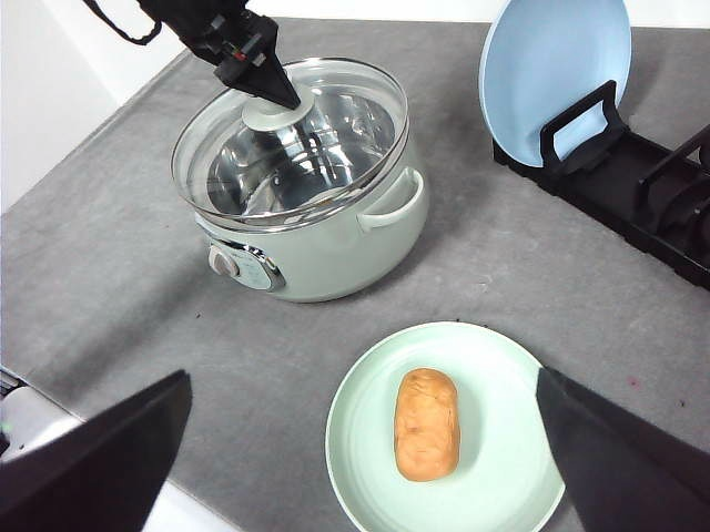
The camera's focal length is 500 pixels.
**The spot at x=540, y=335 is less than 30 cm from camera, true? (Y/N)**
N.

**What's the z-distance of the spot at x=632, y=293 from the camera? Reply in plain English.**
About 47.0 cm.

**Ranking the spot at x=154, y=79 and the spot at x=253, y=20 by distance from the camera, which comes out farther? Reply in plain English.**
The spot at x=154, y=79 is further.

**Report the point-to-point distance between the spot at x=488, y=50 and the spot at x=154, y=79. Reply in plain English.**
73.3 cm or so.

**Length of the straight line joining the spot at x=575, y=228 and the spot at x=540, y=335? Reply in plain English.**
Around 13.3 cm, point to point.

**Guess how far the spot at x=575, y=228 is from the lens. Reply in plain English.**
Roughly 52.9 cm from the viewpoint.

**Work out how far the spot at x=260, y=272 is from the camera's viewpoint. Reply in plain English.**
48.4 cm from the camera.

